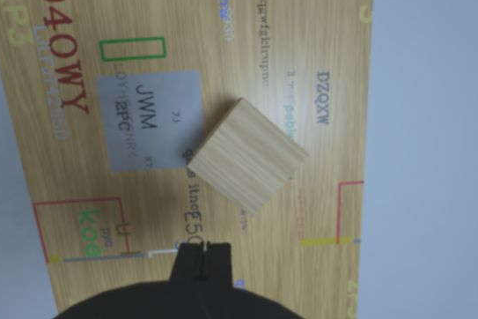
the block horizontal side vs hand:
right
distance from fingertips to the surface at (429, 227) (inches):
8
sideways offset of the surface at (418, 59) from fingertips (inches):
right 6
